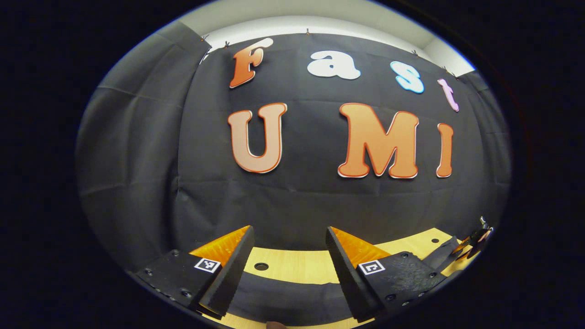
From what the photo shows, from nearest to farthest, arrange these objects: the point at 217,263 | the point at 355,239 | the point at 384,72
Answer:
1. the point at 217,263
2. the point at 355,239
3. the point at 384,72

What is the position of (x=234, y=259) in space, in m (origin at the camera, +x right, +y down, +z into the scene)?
(-0.039, 0.070, 0.075)

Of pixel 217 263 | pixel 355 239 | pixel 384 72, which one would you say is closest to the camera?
pixel 217 263

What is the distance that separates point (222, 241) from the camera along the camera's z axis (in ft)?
0.315

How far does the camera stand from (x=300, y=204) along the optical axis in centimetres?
55.0

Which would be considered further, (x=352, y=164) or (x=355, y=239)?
(x=352, y=164)

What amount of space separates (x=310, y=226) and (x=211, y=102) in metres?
0.764

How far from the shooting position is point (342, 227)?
21.21 inches

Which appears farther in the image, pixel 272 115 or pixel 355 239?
pixel 272 115

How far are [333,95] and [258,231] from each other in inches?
28.39

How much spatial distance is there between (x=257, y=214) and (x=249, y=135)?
0.373 metres

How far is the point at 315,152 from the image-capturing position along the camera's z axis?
1.706 feet

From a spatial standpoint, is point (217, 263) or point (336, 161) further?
point (336, 161)

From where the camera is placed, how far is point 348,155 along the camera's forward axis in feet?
1.642

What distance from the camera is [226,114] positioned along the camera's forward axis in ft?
1.790

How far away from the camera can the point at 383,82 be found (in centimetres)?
44.1

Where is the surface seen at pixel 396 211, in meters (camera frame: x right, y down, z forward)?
(0.461, 0.219, 0.500)

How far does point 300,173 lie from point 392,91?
57.7 cm

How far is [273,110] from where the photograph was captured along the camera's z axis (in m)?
0.515

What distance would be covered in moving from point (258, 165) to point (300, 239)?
1.325ft

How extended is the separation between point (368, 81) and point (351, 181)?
0.489 m

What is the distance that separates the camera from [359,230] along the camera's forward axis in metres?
0.534

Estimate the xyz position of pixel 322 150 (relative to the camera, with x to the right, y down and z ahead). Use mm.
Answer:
(109, -72, 516)
